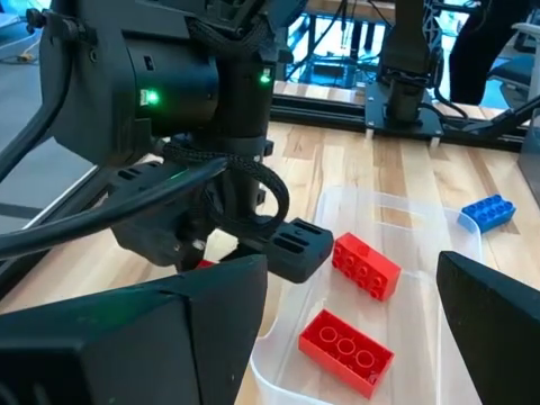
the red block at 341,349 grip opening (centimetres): 3.6
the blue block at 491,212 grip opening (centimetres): 3.6
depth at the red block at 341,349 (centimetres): 27.4
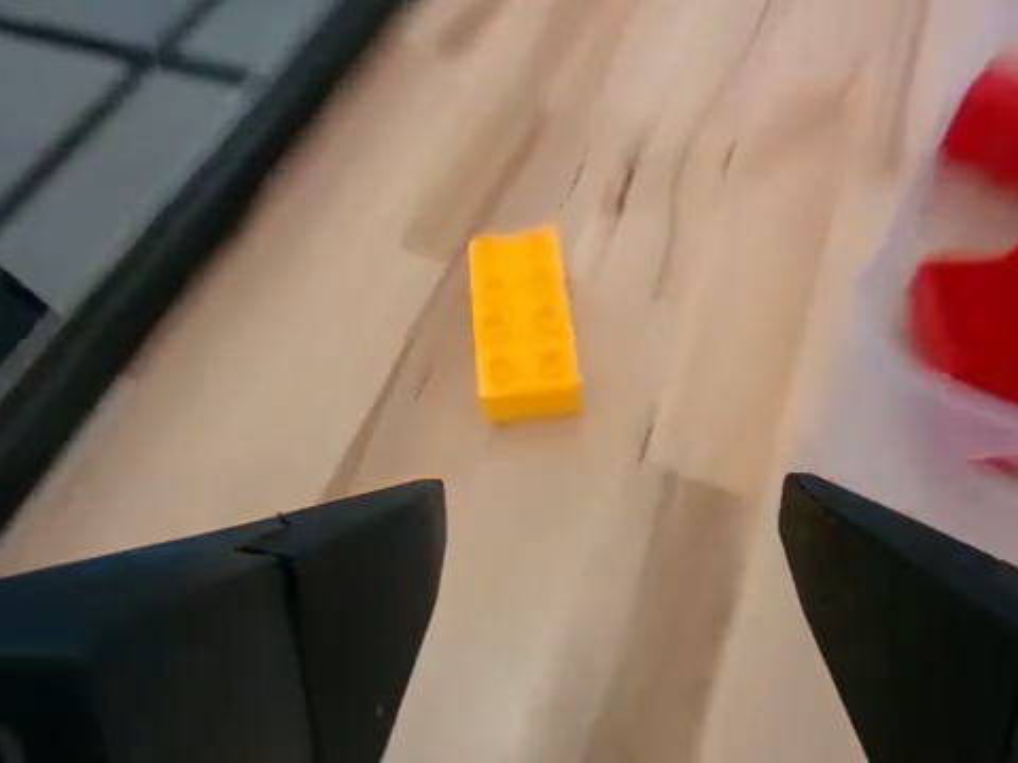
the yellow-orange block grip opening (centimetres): 3.2
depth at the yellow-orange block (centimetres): 22.6
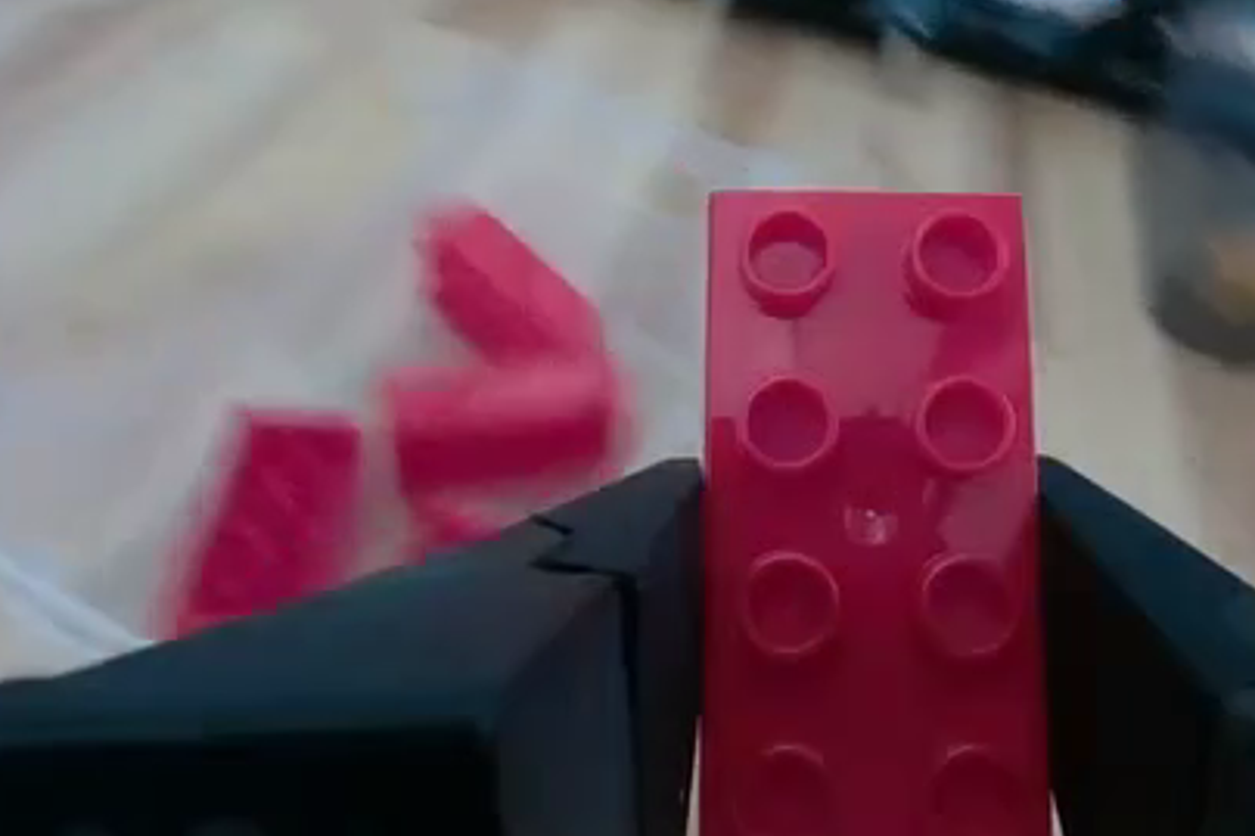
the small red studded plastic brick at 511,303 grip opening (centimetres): 3.5
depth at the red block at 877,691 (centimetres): 9.0
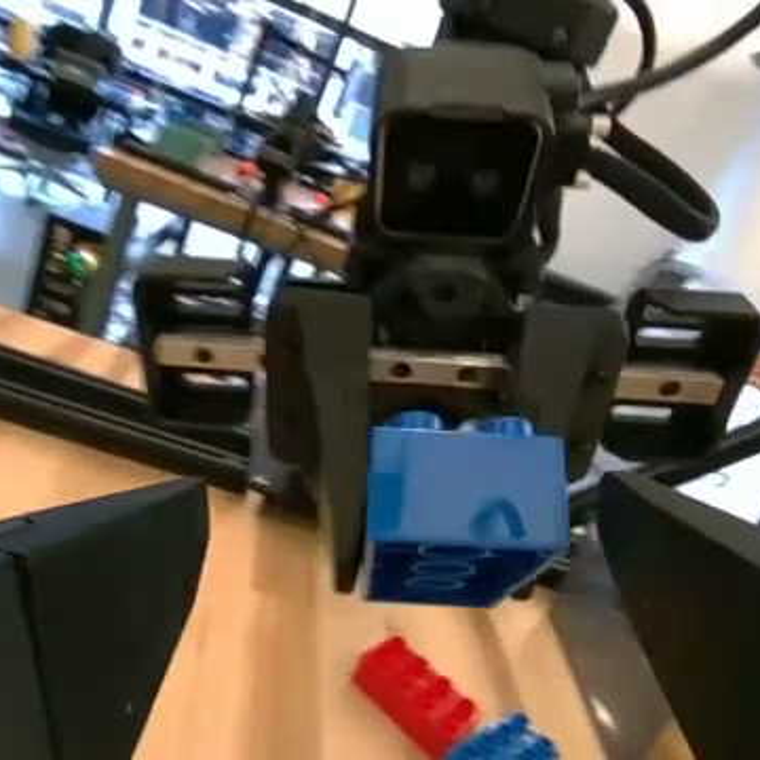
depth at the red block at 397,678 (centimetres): 36.1
